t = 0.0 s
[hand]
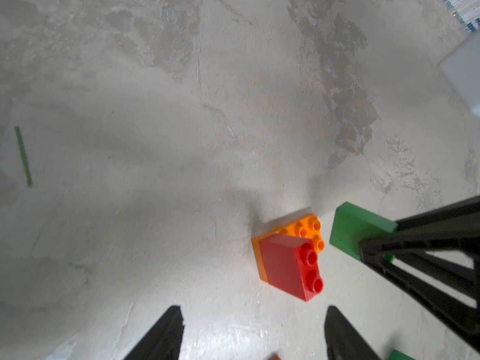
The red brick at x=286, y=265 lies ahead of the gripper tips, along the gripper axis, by 45 millimetres.
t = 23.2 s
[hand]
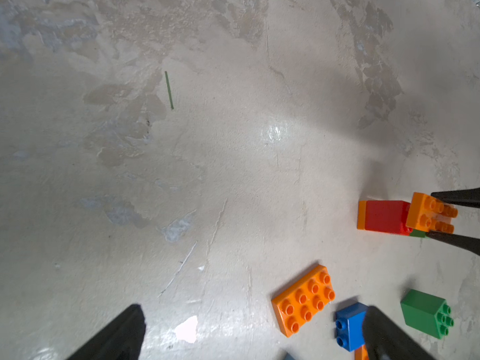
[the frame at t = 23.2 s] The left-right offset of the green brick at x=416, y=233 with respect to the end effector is 166 millimetres right.
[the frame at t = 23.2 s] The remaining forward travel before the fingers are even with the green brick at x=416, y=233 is 123 millimetres.
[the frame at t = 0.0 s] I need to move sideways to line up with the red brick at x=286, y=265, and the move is 20 millimetres right.
